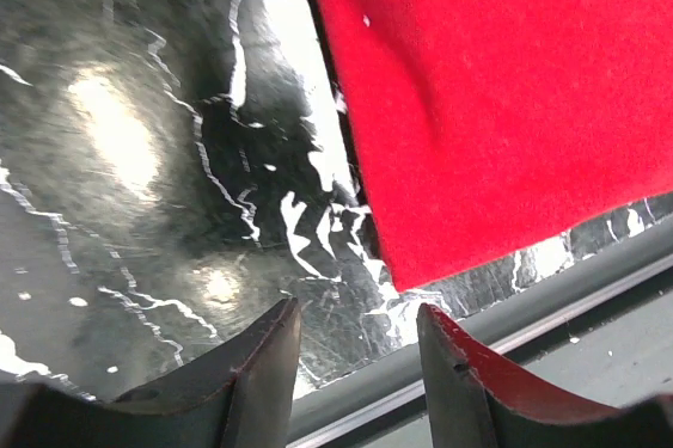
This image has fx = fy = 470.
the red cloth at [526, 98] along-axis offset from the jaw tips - 6.2cm
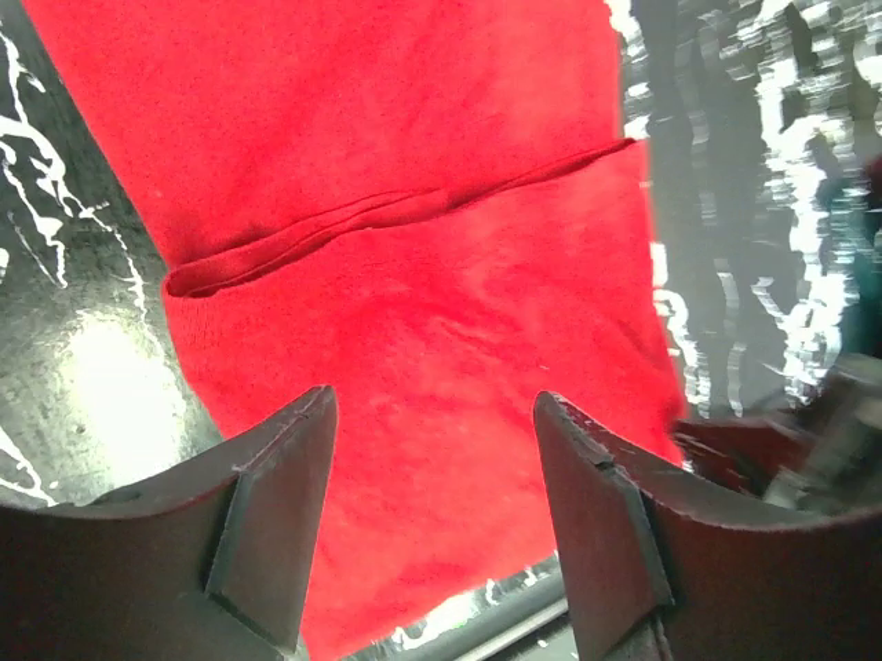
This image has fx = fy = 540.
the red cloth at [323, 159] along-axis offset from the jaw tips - 12.2cm
